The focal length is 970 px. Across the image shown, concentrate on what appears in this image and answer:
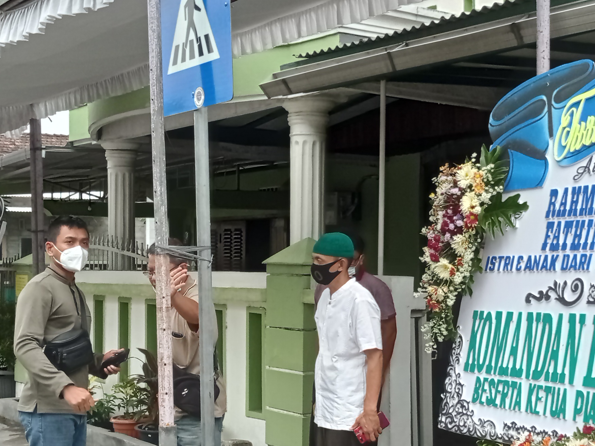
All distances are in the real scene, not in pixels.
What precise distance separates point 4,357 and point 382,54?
7.01 meters

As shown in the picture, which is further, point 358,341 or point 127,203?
point 127,203

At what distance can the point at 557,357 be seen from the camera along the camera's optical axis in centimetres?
384

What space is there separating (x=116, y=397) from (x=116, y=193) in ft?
11.9

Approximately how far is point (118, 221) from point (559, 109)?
7.65m

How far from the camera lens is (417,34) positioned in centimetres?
664

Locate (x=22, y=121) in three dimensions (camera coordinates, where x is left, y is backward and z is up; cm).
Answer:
(249, -879, 91)

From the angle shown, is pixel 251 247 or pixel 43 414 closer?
pixel 43 414

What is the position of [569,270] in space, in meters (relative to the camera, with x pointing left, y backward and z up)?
(-1.07, -3.84, -0.19)

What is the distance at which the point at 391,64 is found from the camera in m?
5.70

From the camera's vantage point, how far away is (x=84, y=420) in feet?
15.4

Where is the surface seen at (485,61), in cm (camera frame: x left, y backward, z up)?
(-114, -594, 98)

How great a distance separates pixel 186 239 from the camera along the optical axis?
50.9ft

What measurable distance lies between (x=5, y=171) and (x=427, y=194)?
604cm

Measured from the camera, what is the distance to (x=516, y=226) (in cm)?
412

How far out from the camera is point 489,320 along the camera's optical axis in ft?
13.8

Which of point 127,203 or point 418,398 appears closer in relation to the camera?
point 418,398

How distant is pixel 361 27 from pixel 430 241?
22.5 ft

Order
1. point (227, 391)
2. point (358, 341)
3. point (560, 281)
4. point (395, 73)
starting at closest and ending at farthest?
point (560, 281), point (358, 341), point (395, 73), point (227, 391)

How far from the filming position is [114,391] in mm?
8196

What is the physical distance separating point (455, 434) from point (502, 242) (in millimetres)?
4980

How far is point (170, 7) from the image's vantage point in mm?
3151

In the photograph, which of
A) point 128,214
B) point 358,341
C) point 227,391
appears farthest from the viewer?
point 128,214
